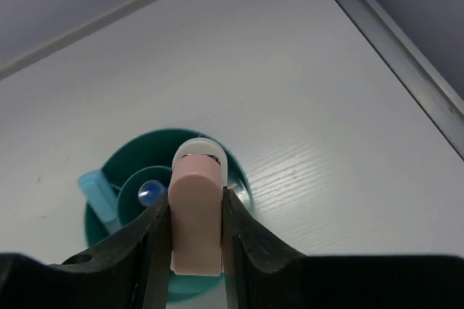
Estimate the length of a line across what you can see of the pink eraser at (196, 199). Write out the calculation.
Physical span ≈ 6.6 cm
Opposite edges: (192, 274), (200, 138)
Span in pixels = √((200 − 192)² + (274 − 138)²) = 136 px
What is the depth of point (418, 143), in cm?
33.1
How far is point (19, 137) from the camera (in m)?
0.439
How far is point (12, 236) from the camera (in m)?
0.389
